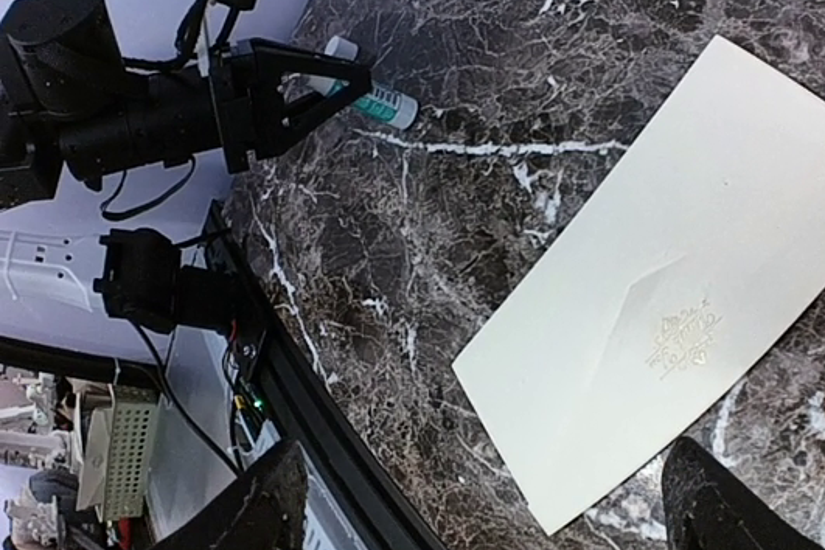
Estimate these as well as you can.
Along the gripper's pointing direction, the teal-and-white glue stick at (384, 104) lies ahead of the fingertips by 29.5 cm.
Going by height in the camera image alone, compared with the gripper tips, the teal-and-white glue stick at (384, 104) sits higher.
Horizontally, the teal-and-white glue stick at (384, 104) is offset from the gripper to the left.
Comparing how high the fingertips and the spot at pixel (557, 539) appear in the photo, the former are higher.
